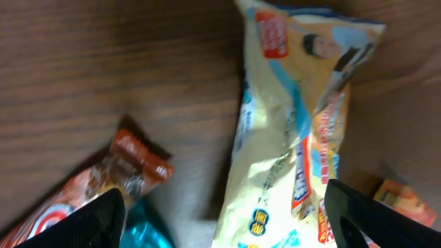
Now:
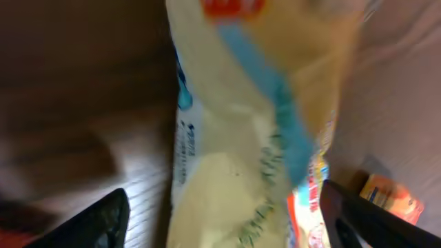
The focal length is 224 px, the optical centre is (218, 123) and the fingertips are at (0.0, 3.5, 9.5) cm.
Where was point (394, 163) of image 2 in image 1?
[406, 172]
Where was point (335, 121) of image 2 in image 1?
[344, 127]
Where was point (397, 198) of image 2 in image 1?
[404, 198]
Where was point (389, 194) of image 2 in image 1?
[398, 194]
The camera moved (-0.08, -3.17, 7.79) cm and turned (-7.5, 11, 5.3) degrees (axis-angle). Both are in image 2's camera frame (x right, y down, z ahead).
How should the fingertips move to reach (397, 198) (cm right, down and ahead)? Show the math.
Same point in image 1: (404, 198)
Lens distortion: small
Without the rotation = (404, 198) rotated by (7.5, -11, -5.3) degrees = (341, 147)
Shift in x = 341 - 397 = -56 px
Pixels from centre = 341 - 218 = 123 px
Depth = (focal length * move right - pixels from centre * move ahead) / shift = (224 * (-0.08) - 123 * 7.79) / (-56) = (-17.92 - 958.17) / (-56) = -976.09 / (-56) = 17.4 cm
Right of the camera: about 14.1 cm
Down from the camera: about 6.0 cm
From the fingertips = (right, down, depth) - fingertips = (14.1, 6.0, 17.4) - (0.0, 3.5, 9.5) = (14.1, 2.5, 7.9) cm
Between the fingers? no
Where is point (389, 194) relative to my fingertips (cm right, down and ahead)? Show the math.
Same point in image 1: (398, 194)
Lens distortion: small
Without the rotation = (398, 194) rotated by (7.5, -11, -5.3) degrees = (336, 144)
Shift in x = 336 - 389 = -53 px
Pixels from centre = 336 - 218 = 118 px
Depth = (focal length * move right - pixels from centre * move ahead) / shift = (224 * (-0.08) - 118 * 7.79) / (-53) = (-17.92 - 919.22) / (-53) = -937.14 / (-53) = 17.7 cm
Right of the camera: about 13.7 cm
Down from the camera: about 5.7 cm
From the fingertips = (right, down, depth) - fingertips = (13.7, 5.7, 17.7) - (0.0, 3.5, 9.5) = (13.7, 2.2, 8.2) cm
Between the fingers? no
